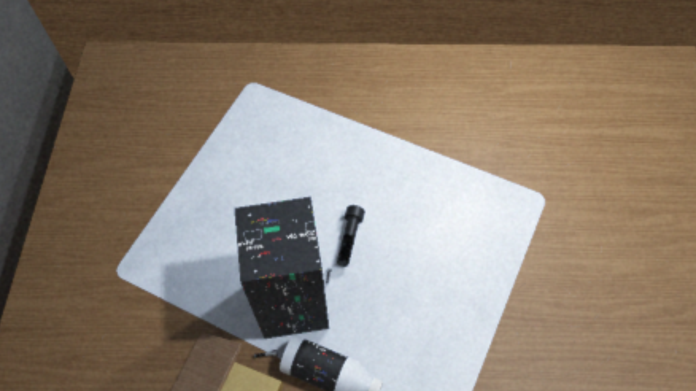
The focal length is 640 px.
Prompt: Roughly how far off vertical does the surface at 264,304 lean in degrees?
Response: 0

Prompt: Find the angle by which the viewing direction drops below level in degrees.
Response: 61

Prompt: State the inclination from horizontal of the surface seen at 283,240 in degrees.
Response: 0

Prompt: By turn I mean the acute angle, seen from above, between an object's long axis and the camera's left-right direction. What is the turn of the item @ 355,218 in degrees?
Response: 77

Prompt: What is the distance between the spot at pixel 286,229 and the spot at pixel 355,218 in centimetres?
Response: 24.4

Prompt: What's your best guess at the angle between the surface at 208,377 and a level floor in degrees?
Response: 23

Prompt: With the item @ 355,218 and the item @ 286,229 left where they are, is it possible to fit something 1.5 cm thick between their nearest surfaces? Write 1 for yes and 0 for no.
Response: 1

